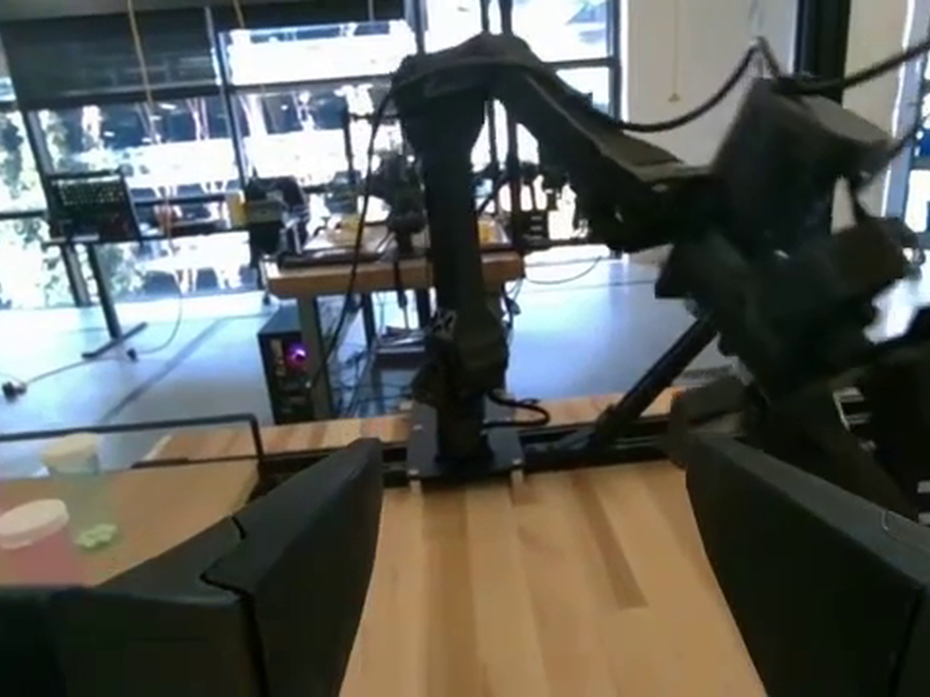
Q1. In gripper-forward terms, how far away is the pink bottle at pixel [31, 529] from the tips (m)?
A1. The pink bottle at pixel [31, 529] is 0.123 m ahead.

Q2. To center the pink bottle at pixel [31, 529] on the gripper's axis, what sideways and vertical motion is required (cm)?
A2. To center the pink bottle at pixel [31, 529] on the tool axis, the gripper moves 19.7 cm to the left and 10.3 cm down.

